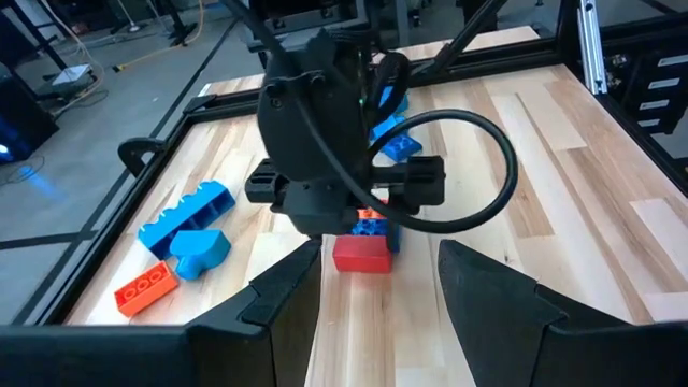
The breadth of the red block at (361, 254) is about 1.5 in.
The distance between the lens and the red block at (361, 254) is 14.5 in.
The overall length of the red block at (361, 254) works out to 2.4 in.
Along the camera's viewing axis, the orange block at (156, 283) is 16.2 in out.
